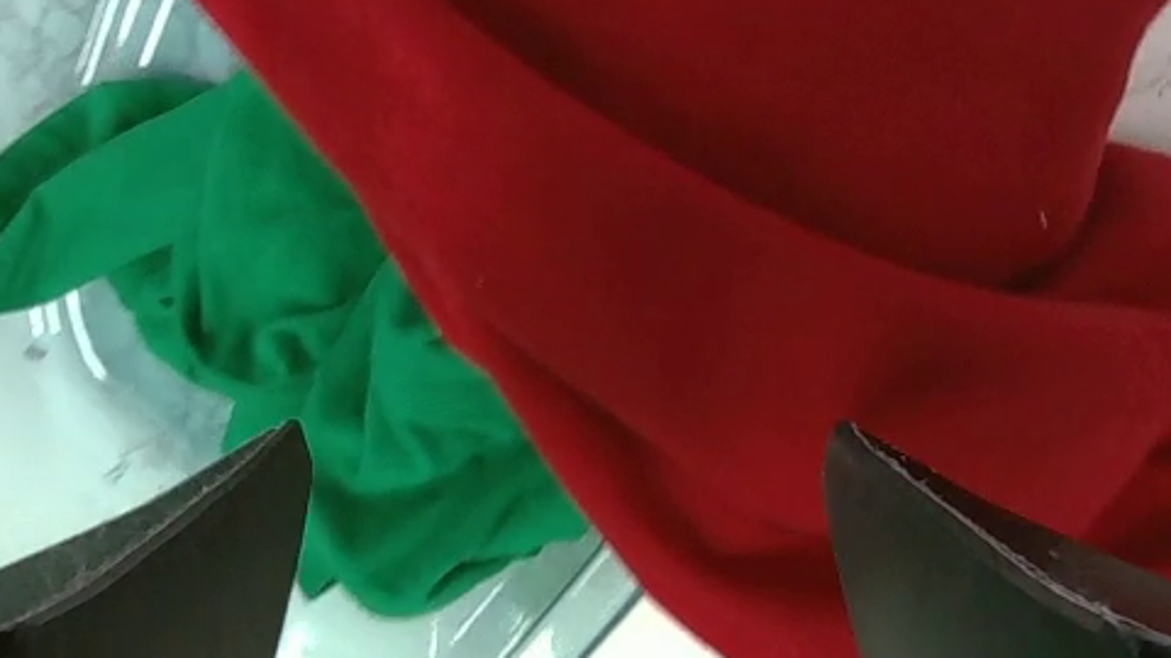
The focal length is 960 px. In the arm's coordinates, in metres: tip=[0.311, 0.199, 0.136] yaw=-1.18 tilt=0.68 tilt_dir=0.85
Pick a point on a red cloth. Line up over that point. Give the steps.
Red cloth: pixel (708, 52)
Where the gripper would land: (606, 407)
Gap right in the image ≈ 0.014 m
Gap up in the image ≈ 0.061 m
Image right, in the arm's axes = (cos(yaw), sin(yaw)) = (cos(-1.18), sin(-1.18)) = (0.381, -0.925)
Image up, in the arm's axes = (-sin(yaw), cos(yaw)) = (0.925, 0.381)
Move = gap right × image right + gap up × image up = 0.014 × (0.381, -0.925) + 0.061 × (0.925, 0.381) = (0.062, 0.010) m
Goal = tip + move = (0.311, 0.199) + (0.062, 0.010) = (0.373, 0.209) m
Distance to move = √(0.062² + 0.010²) = 0.063 m
Lined up already (within 0.02 m)? 0.063 ≥ 0.02, so no
